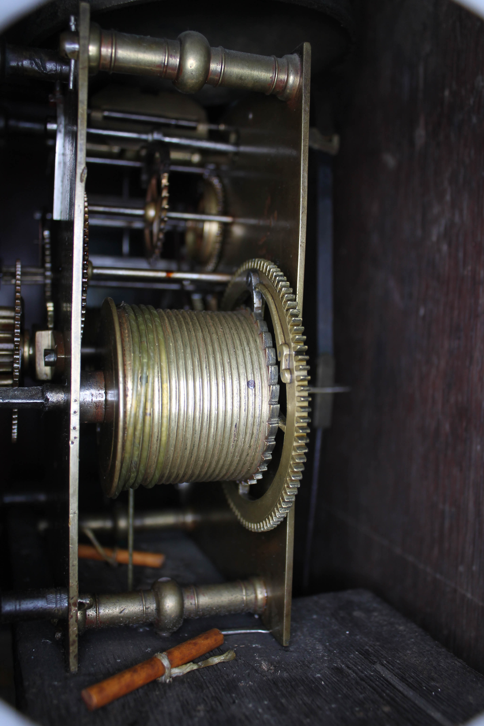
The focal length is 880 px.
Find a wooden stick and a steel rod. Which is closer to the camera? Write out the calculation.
Wooden stick: pixel (149, 670), depth ≈ 22.9 cm
Steel rod: pixel (167, 139), depth ≈ 29.9 cm
Depths: 22.9 < 29.9
Closer to the camera: wooden stick
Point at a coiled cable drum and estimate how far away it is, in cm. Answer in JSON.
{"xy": [186, 396], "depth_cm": 24.5}
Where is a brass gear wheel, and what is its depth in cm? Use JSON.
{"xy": [296, 391], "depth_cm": 24.2}
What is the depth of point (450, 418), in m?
0.28
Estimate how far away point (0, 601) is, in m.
0.23
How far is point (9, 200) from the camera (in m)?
0.34
